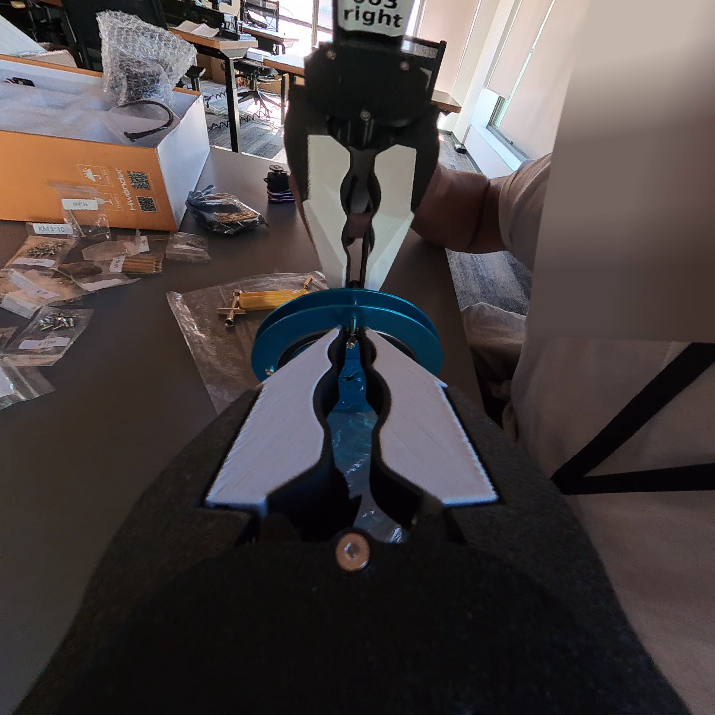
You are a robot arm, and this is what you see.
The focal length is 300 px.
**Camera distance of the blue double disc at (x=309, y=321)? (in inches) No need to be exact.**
approximately 6 inches

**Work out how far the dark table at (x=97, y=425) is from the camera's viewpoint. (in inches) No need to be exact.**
approximately 8 inches

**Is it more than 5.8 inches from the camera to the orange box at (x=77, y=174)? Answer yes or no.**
yes

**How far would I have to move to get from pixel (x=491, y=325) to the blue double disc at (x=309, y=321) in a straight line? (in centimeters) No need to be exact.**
approximately 42 centimeters

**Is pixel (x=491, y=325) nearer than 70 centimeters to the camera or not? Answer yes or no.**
yes

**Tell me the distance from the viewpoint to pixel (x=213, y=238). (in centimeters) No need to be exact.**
approximately 37 centimeters

